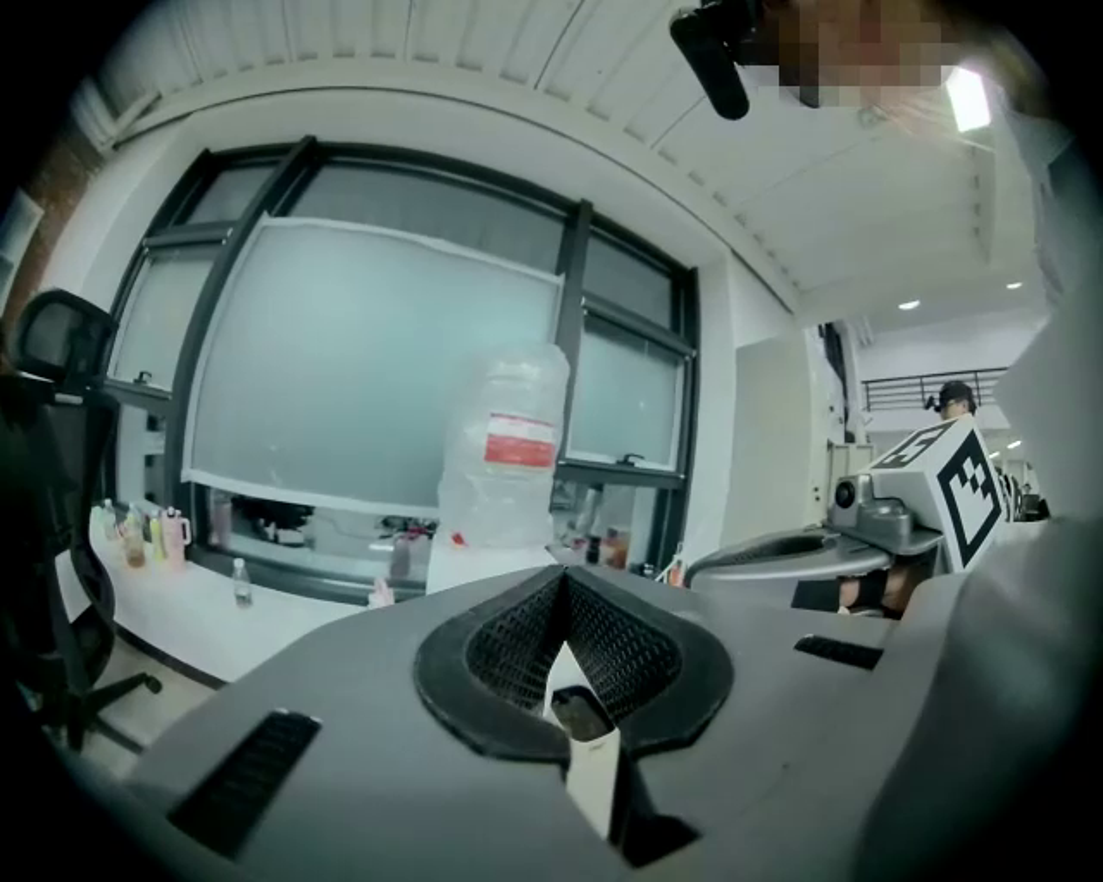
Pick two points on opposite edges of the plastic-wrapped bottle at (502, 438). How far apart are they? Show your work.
True size ≈ 41.5 cm
Edge pixels: (492, 547), (512, 348)
Size in the image = √((512 - 492)² + (547 - 348)²) = 200 px
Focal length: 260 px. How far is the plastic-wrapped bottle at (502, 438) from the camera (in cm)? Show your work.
Distance = focal length · true size / size in the image = 260 · 41.5 / 200 = 54.0 cm
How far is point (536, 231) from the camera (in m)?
1.160
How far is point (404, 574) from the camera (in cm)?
100.4
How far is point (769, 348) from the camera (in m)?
1.037
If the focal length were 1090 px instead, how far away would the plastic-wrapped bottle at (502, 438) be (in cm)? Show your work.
Distance = focal length · true size / size in the image = 1090 · 41.5 / 200 = 226.2 cm
